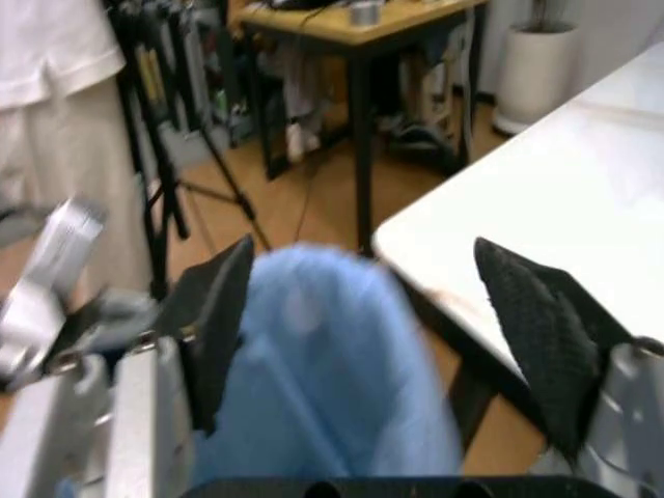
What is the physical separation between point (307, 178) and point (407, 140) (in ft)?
2.023

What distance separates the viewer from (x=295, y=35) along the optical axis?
1398 millimetres

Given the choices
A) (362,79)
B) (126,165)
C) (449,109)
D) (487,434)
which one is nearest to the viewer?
(126,165)

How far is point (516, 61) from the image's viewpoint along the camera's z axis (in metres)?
2.006

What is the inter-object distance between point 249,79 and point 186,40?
2.769ft

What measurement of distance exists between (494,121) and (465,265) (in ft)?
7.472

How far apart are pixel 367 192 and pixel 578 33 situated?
1771 millimetres

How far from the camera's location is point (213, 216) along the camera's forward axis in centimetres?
188.8

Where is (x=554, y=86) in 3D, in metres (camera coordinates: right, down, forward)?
(1.335, -0.727, 1.989)

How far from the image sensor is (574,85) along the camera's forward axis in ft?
7.117

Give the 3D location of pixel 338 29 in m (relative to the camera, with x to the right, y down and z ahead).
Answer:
(0.029, -0.579, 1.177)

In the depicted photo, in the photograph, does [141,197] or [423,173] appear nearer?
[141,197]

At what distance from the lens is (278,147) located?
2.328m

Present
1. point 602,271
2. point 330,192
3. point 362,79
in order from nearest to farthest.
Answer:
point 602,271 < point 362,79 < point 330,192

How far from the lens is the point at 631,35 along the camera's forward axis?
6.225ft

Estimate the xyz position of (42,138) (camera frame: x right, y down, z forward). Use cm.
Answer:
(-49.9, -14.3, 57.3)

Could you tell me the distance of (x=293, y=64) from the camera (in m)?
1.853

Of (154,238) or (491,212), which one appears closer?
(491,212)

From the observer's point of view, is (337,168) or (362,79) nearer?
(362,79)

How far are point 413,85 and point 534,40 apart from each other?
687 millimetres

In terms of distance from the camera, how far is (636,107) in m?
0.458

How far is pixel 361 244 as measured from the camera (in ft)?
4.864

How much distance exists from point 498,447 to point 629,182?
81.5 cm
